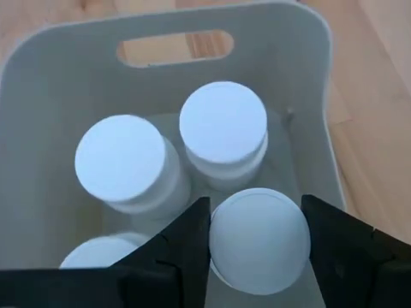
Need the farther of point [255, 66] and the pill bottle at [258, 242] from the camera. point [255, 66]
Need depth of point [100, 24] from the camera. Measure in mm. 126
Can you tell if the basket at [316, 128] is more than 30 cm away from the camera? No
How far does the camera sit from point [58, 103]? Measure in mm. 143
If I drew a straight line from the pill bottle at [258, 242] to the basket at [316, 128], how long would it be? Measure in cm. 7.2
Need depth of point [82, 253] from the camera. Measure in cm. 9.6
